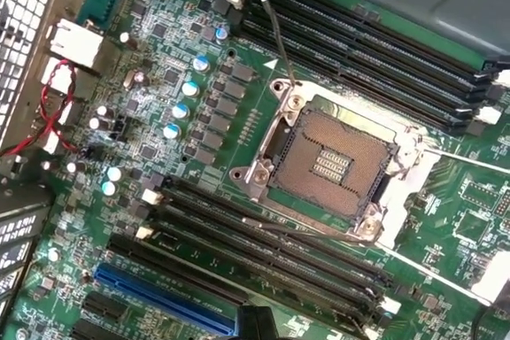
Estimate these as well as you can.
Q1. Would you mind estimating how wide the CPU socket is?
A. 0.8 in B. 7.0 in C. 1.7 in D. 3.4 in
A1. D

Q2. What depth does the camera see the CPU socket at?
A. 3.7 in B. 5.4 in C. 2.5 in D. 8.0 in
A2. D

